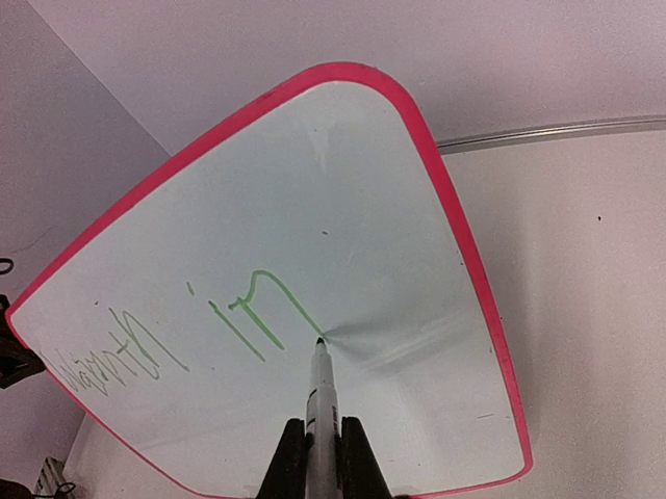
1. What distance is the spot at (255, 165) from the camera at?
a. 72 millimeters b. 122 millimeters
b. 122 millimeters
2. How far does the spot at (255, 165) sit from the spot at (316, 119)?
28 millimeters
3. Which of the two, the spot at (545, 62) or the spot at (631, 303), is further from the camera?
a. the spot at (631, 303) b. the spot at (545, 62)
b. the spot at (545, 62)
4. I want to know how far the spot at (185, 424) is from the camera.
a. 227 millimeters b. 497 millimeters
a. 227 millimeters
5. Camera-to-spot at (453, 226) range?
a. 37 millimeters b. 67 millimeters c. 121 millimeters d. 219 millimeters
c. 121 millimeters
